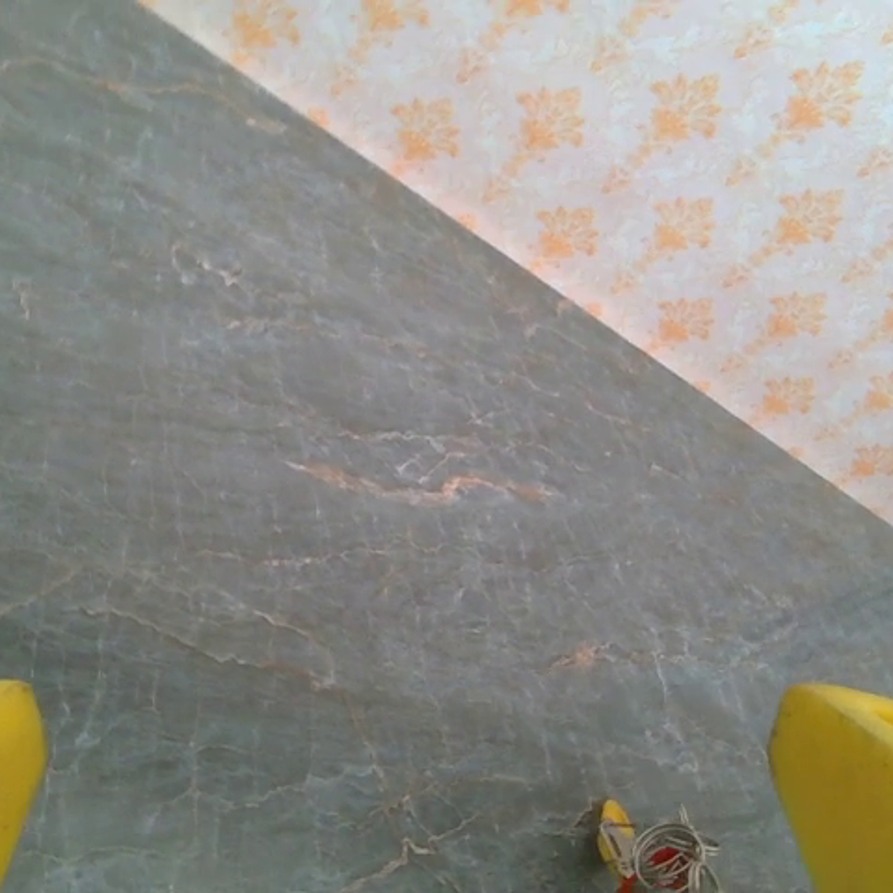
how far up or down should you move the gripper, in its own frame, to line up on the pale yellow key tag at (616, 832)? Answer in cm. down 22.6cm
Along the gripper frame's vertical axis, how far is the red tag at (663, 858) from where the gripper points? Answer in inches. down 8.5in
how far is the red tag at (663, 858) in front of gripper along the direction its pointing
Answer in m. about 0.132m
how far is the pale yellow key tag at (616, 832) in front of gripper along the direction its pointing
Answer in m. about 0.151m
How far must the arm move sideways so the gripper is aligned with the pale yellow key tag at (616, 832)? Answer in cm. right 9.6cm
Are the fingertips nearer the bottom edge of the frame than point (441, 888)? no
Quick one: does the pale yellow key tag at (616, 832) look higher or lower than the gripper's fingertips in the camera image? lower
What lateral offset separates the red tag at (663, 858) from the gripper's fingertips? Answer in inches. right 4.3in
